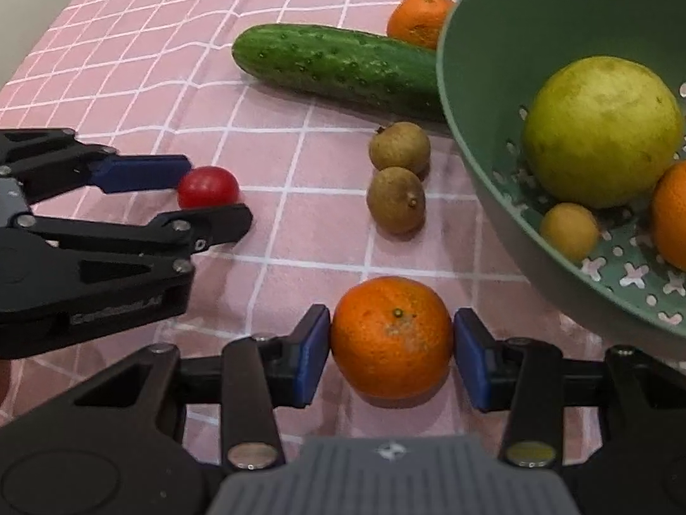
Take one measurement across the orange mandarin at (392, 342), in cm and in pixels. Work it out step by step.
Actual size ≈ 3.9 cm
Edge pixels: (392, 276), (392, 403)
Size in the image = 403 - 276 = 127 px
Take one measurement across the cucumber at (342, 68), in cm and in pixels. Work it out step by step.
Actual size ≈ 3.9 cm
Edge pixels: (335, 102), (350, 30)
Size in the image = sqrt((350 - 335)^2 + (102 - 30)^2) = 74 px
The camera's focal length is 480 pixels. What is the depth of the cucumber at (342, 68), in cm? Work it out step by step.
Distance from the camera = focal length * actual size / size in the image = 480 * 3.9 / 74 = 25.3 cm
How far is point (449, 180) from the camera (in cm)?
22.3
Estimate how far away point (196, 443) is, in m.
0.163
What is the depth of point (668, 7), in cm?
19.8
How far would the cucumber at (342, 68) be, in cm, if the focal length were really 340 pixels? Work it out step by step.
Distance from the camera = focal length * actual size / size in the image = 340 * 3.9 / 74 = 17.9 cm
